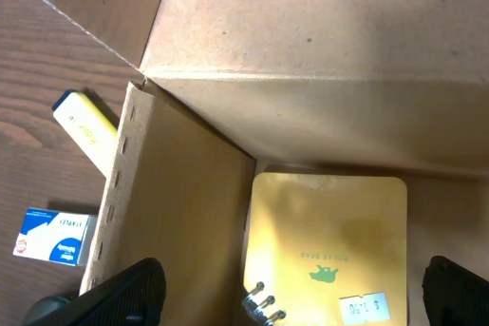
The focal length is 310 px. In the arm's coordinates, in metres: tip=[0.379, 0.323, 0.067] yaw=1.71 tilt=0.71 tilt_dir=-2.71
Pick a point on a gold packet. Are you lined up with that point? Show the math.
Gold packet: at (328, 252)
Spot straight below the gripper: (321, 269)
Error right in the image ≈ 0.003 m
Error up in the image ≈ 0.009 m
Image right, in the arm's axes = (cos(yaw), sin(yaw)) = (cos(1.71), sin(1.71)) = (-0.139, 0.990)
Image up, in the arm's axes = (-sin(yaw), cos(yaw)) = (-0.990, -0.139)
Move = error right · image right + error up · image up = 0.003 · (-0.139, 0.990) + 0.009 · (-0.990, -0.139) = (-0.009, 0.002) m
Target = tip + move = (0.379, 0.323) + (-0.009, 0.002) = (0.370, 0.325) m
Distance to move = √((-0.009)² + 0.002²) = 0.009 m
Lined up (within 0.02 m)? 0.009 < 0.02, so yes
